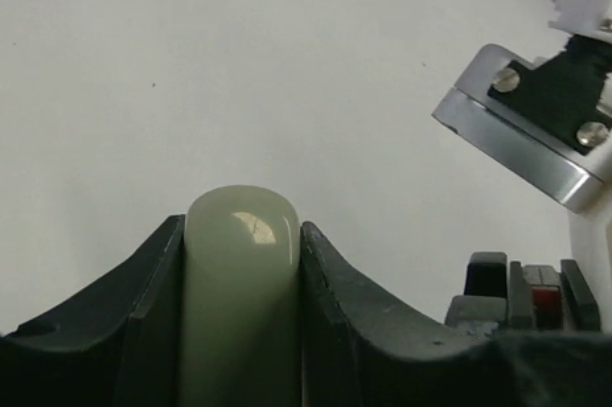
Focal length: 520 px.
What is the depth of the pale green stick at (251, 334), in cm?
11.1
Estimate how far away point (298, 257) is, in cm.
11.6
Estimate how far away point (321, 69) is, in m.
0.480
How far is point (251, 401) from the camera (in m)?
0.107
